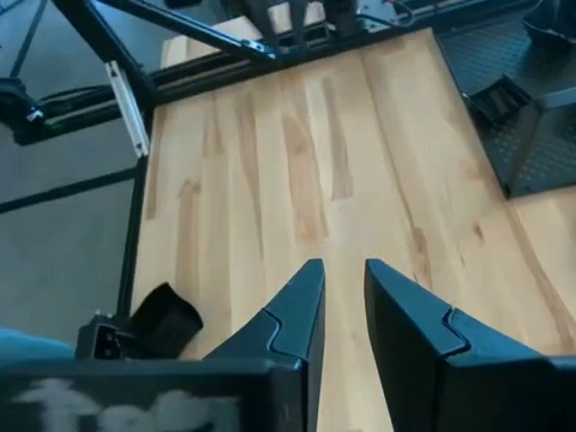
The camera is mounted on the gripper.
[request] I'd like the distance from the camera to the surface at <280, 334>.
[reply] Estimated at 6.6cm.
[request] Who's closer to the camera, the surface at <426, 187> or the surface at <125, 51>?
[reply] The surface at <426, 187> sits closer.
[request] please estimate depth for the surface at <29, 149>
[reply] 224.4cm or so.
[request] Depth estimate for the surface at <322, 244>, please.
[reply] The surface at <322, 244> sits about 48.6cm away.
